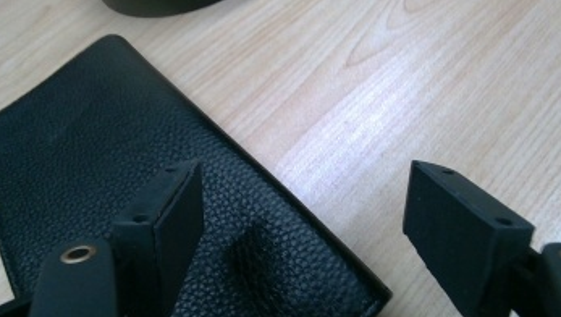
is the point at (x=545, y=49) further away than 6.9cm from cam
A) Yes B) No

A

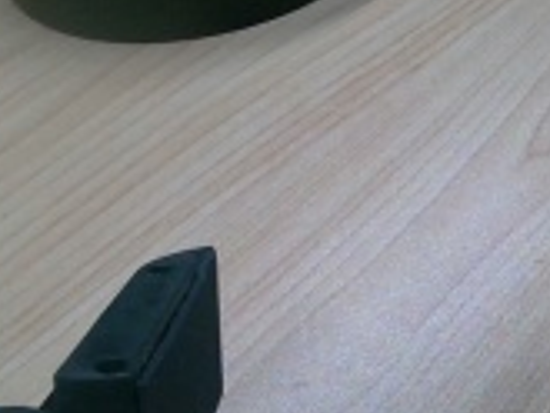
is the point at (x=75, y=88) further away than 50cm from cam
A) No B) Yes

A

